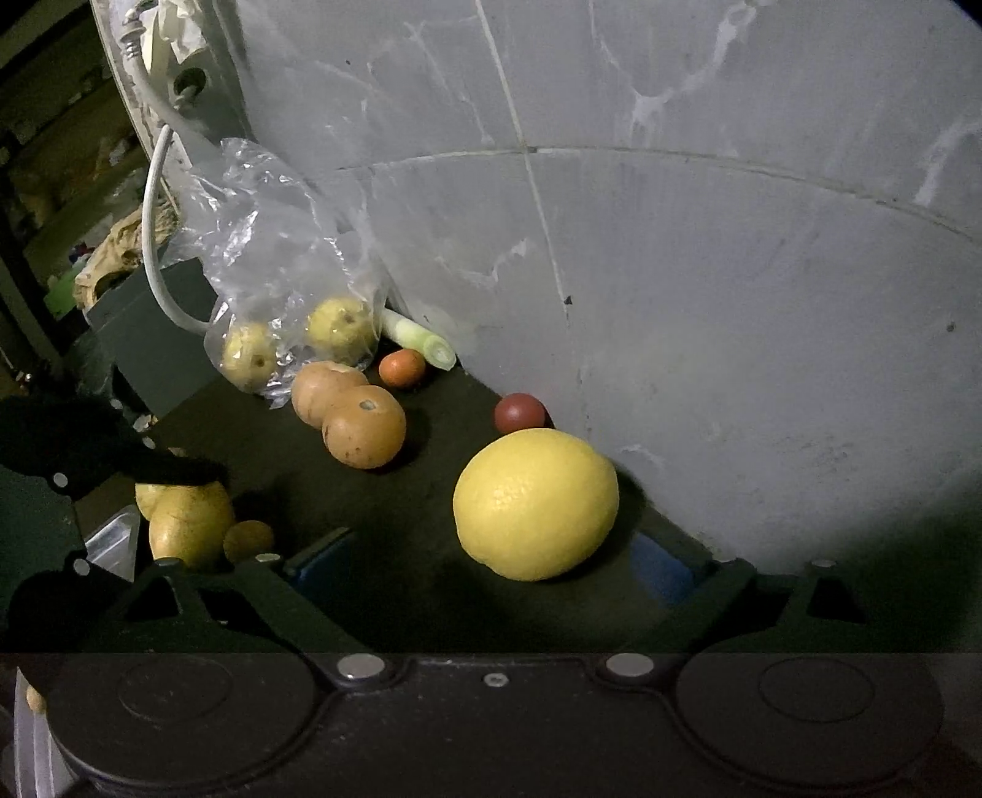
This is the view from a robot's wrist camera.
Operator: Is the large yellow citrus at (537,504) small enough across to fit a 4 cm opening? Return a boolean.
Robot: false
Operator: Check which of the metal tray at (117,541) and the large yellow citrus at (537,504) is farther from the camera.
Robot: metal tray
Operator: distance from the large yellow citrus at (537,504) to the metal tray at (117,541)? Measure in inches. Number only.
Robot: 14
